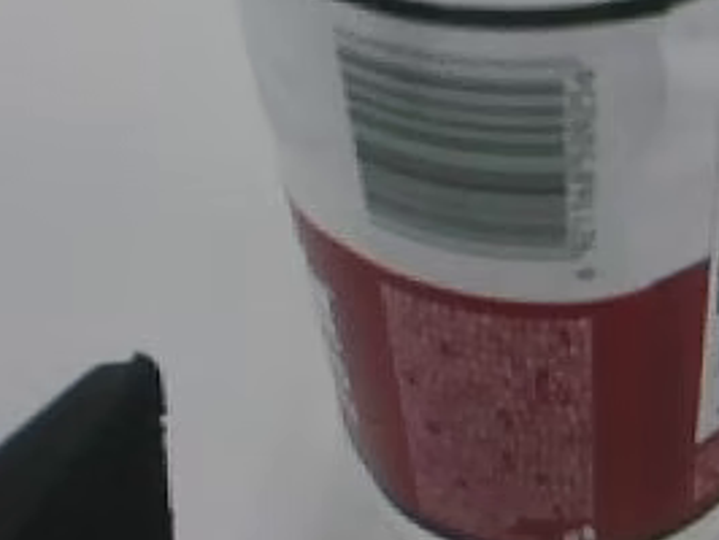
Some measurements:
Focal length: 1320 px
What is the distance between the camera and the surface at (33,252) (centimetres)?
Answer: about 26.9 cm
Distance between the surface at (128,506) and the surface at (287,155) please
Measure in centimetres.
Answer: about 4.2 cm
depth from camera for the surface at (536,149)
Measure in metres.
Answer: about 0.116 m
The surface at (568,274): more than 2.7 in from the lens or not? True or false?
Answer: true
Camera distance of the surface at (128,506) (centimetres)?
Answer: about 11.2 cm
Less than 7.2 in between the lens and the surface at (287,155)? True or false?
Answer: true
